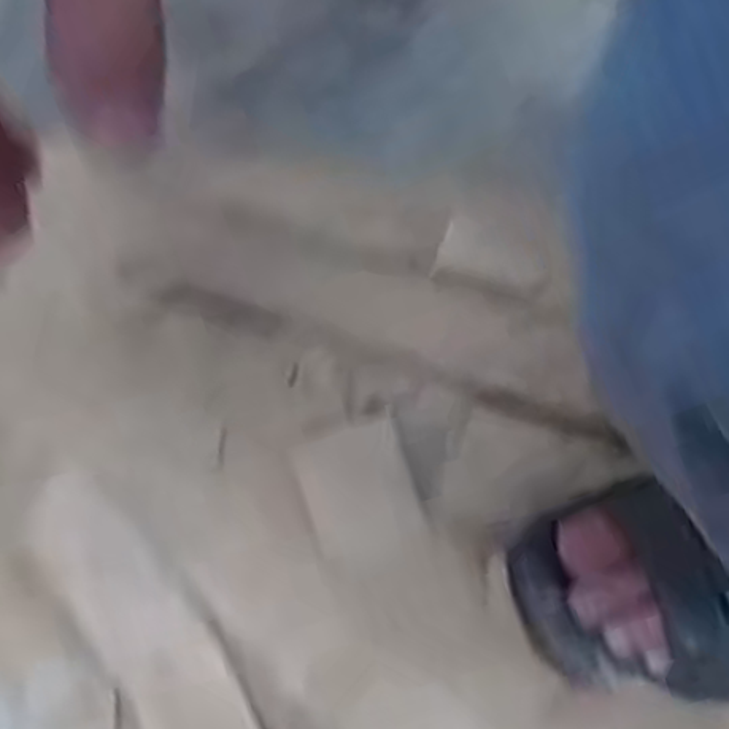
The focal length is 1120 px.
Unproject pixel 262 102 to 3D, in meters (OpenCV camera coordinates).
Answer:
(-0.055, -0.139, 0.619)

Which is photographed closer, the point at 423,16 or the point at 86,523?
the point at 86,523

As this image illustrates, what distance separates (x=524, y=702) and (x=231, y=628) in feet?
0.458

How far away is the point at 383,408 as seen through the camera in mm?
548

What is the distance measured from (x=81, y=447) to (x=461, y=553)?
189 mm

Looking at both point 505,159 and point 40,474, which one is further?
point 505,159

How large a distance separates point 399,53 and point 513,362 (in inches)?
7.54

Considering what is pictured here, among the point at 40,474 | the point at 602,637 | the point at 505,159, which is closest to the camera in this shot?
the point at 602,637

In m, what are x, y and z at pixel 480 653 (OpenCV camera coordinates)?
(0.054, 0.134, 0.510)

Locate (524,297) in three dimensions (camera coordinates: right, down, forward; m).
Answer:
(0.080, -0.032, 0.569)

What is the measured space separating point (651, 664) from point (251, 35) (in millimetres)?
385

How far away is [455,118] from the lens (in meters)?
0.623

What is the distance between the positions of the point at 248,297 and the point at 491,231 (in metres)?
0.129

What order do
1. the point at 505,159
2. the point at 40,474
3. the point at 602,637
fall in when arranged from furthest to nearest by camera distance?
the point at 505,159, the point at 40,474, the point at 602,637

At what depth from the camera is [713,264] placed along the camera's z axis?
0.145 meters

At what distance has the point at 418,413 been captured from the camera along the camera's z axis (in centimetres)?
54.8

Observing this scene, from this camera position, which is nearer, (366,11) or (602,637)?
(602,637)

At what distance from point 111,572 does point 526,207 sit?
0.279 meters

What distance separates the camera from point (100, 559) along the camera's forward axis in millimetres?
520

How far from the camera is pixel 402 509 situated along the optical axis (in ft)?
1.747

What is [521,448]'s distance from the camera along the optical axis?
0.541 m

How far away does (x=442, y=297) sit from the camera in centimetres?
56.9

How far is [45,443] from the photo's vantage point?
53.8 centimetres
